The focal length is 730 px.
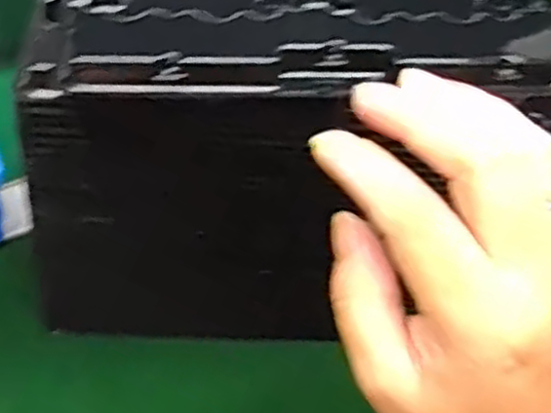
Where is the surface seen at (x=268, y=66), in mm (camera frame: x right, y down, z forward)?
(-3, -54, 283)

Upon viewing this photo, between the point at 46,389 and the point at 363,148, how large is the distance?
0.25 m

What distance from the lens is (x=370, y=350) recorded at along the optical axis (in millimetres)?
237

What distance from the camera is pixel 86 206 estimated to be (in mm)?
347

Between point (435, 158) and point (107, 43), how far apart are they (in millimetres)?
127

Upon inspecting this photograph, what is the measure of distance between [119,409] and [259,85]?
19.7 centimetres

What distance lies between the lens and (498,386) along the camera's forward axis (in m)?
0.21

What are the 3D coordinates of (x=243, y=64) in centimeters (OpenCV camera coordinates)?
(-1.3, -5.4, 27.9)

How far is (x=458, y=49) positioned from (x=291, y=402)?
19.3 cm

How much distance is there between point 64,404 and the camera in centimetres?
38.2

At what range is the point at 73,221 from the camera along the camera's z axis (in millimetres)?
349

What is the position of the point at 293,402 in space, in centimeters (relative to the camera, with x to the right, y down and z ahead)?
(0.8, 10.1, 38.3)

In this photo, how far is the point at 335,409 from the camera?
38.0 cm

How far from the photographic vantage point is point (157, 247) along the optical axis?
375mm

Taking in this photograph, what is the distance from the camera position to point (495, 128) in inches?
8.94

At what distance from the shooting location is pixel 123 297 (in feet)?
1.27
